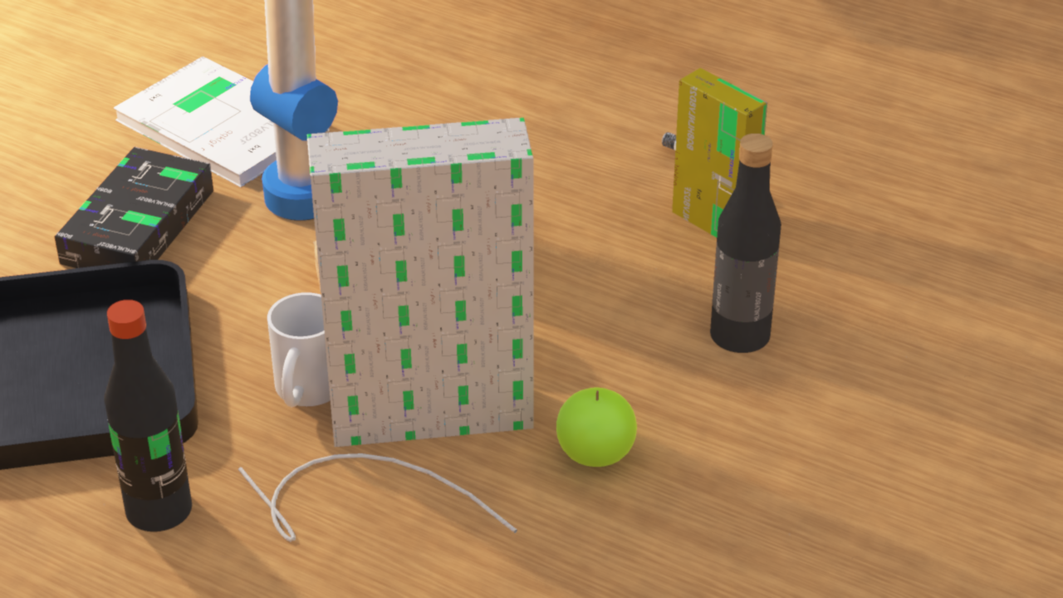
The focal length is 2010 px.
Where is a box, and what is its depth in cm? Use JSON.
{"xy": [426, 278], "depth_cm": 175.8}
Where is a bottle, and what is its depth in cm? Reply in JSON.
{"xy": [747, 254], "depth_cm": 189.6}
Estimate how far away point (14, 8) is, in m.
2.472
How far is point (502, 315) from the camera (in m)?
1.796
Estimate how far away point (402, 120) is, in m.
2.285
